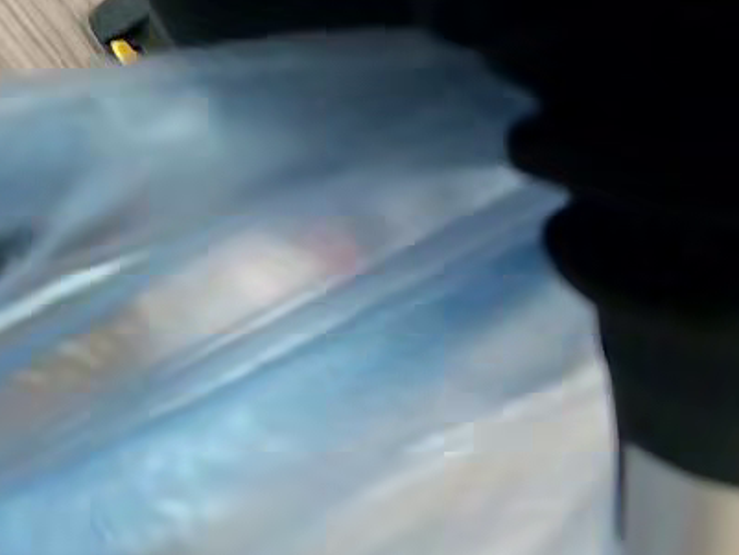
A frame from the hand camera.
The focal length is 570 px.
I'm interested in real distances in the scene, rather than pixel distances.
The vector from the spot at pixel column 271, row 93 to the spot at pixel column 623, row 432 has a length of 0.11 m.
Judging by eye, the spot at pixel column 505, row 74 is 0.08 m from the camera.
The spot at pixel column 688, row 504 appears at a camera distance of 0.13 m.
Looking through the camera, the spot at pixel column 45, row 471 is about 0.18 m away.
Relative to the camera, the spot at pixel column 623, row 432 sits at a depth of 0.12 m.
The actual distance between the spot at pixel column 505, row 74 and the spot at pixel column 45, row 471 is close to 0.17 m.
